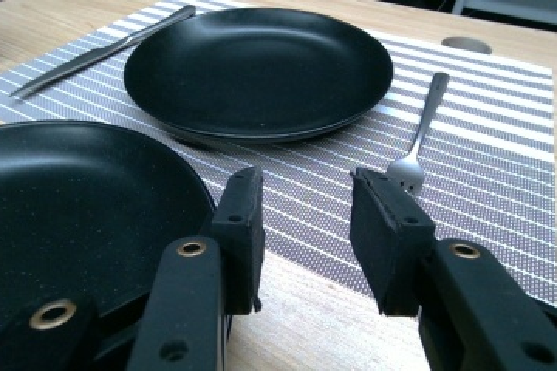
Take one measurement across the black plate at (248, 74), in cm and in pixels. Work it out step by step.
True size ≈ 20.3 cm
Opposite edges: (124, 75), (392, 75)
Size in pixels = 392 − 124 = 268 px
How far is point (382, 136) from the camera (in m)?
0.246
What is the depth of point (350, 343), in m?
0.149
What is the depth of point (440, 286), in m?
0.066
